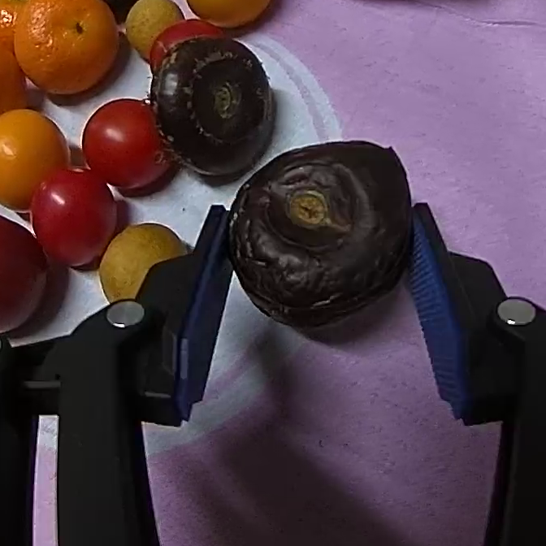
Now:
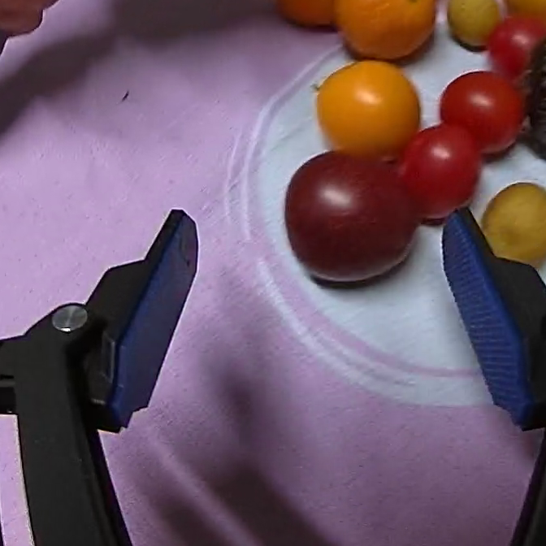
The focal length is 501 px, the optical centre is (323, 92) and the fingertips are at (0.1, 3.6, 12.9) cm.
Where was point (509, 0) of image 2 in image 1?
[190, 4]
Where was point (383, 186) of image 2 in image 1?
[2, 241]
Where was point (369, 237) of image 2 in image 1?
out of view
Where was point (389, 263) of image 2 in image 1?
[20, 317]
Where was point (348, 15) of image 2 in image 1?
[22, 58]
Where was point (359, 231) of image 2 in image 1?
out of view
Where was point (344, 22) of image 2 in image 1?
[22, 65]
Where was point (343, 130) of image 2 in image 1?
out of view
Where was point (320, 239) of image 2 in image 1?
out of view
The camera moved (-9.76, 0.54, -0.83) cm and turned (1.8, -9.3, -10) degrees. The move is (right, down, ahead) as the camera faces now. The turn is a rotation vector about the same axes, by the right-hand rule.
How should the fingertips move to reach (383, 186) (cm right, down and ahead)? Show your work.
In image 1: (2, 241)
Lens distortion: too large to triangulate
Depth by eye ≈ 13.4 cm
Right of the camera = (x - centre x) × depth / focal length = (383 - 323) × 13.4 / 501 = 1.6 cm
Down from the camera = (y - centre y) × depth / focal length = (186 - 92) × 13.4 / 501 = 2.5 cm
Offset = (right, down, depth) - fingertips = (1.6, 2.5, 13.4) - (0.1, 3.6, 12.9) = (1.5, -1.1, 0.5) cm
Would closing now pinch that exact spot? maybe
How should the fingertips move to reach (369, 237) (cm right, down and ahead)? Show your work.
In image 1: out of view, so can't triangulate
Depth by eye ≈ 12.9 cm
Right of the camera ≈ 1.2 cm
Down from the camera ≈ 3.9 cm
Offset = (right, down, depth) - fingertips = (1.2, 3.9, 12.9) - (0.1, 3.6, 12.9) = (1.1, 0.3, 0.0) cm
Would closing now pinch that exact spot? yes
